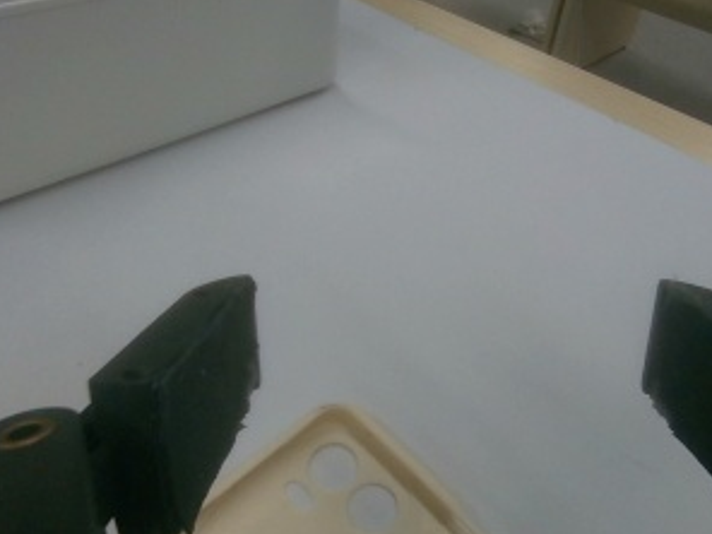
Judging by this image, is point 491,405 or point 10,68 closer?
point 491,405

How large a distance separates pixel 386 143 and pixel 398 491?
0.219 metres

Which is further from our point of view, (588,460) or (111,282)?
(111,282)

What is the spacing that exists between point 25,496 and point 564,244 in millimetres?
263

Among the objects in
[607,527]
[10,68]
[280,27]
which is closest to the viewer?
[607,527]

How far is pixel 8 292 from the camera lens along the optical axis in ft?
0.825

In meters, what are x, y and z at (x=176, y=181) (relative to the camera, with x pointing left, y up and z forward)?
(0.101, 0.049, 0.307)

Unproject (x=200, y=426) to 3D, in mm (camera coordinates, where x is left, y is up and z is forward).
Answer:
(21, -22, 75)

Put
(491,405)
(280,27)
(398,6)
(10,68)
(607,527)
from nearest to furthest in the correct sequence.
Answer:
(607,527) < (491,405) < (10,68) < (280,27) < (398,6)

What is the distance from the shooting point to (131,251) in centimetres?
26.9

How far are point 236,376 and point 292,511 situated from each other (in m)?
0.114

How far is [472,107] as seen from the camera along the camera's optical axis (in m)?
0.367

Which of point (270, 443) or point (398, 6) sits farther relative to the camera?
point (398, 6)

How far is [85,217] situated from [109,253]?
3.3 cm

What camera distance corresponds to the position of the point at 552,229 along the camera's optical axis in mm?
279

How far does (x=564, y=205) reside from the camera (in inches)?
11.54

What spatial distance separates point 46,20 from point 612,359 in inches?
11.72

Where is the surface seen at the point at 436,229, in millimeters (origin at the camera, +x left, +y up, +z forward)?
(-44, 20, 279)

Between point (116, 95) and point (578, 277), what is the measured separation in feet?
0.854

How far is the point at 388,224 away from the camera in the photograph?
0.282m

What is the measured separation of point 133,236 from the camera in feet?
0.906

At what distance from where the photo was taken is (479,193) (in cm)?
30.1

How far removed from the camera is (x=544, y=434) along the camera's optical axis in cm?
19.9
